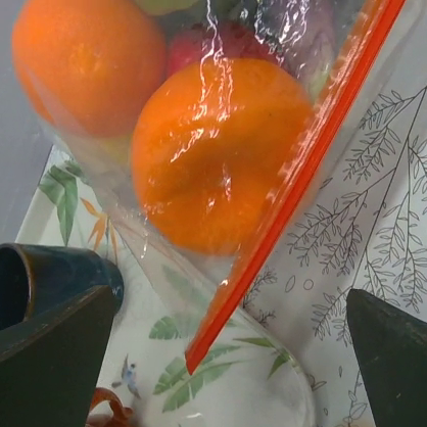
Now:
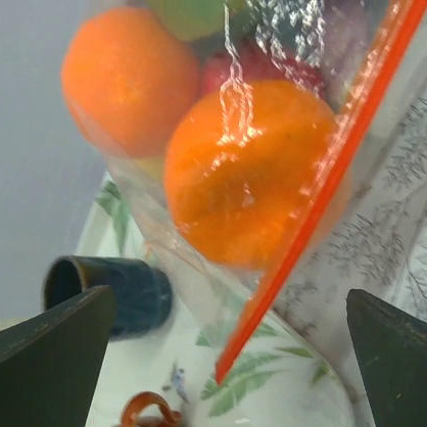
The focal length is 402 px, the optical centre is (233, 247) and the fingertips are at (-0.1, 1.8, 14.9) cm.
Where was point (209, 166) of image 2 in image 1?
[187, 142]
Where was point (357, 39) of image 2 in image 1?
[324, 30]
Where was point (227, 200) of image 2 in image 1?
[203, 179]
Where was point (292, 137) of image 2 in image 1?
[273, 115]
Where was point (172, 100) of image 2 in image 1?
[138, 75]
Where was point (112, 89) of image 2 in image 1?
[73, 59]
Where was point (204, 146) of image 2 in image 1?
[182, 120]
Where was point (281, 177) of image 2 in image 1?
[260, 156]
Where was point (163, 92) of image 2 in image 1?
[130, 66]
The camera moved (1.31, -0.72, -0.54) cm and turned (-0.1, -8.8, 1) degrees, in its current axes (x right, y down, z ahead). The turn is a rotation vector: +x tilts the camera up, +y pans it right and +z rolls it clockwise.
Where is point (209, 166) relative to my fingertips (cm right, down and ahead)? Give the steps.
Match in image 1: (187, 142)
Lens distortion: small
With the camera's turn undone = (187, 142) rotated by (0.1, 8.8, -1) degrees = (247, 142)
Disparity in x = 247 - 209 = 38 px
Pixels from centre = 247 - 233 = 14 px
Depth = (focal length × move right - pixels from centre × move ahead) / disparity = (402 × 1.31 - 14 × (-0.54)) / 38 = (526.62 - (-7.56)) / 38 = 534.18 / 38 = 14.1 cm
Right of the camera = (x - centre x) × depth / focal length = (209 - 233) × 14.1 / 402 = -0.8 cm
Down from the camera = (y - centre y) × depth / focal length = (166 - 247) × 14.1 / 402 = -2.8 cm
Offset = (right, down, depth) - fingertips = (-0.8, -2.8, 14.1) - (-0.1, 1.8, 14.9) = (-0.7, -4.6, -0.8) cm
Between the fingers? no
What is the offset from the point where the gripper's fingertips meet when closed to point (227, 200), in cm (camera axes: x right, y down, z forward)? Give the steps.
Match in image 1: (203, 179)
Lens distortion: small
With the camera's turn undone = (203, 179) rotated by (0.1, 8.8, -1) degrees = (264, 178)
Disparity in x = 264 - 227 = 37 px
Pixels from centre = 264 - 233 = 31 px
Depth = (focal length × move right - pixels from centre × move ahead) / disparity = (402 × 1.31 - 31 × (-0.54)) / 37 = (526.62 - (-16.74)) / 37 = 543.36 / 37 = 14.7 cm
Right of the camera = (x - centre x) × depth / focal length = (227 - 233) × 14.7 / 402 = -0.2 cm
Down from the camera = (y - centre y) × depth / focal length = (200 - 247) × 14.7 / 402 = -1.7 cm
Offset = (right, down, depth) - fingertips = (-0.2, -1.7, 14.7) - (-0.1, 1.8, 14.9) = (-0.1, -3.5, -0.2) cm
Between the fingers? no
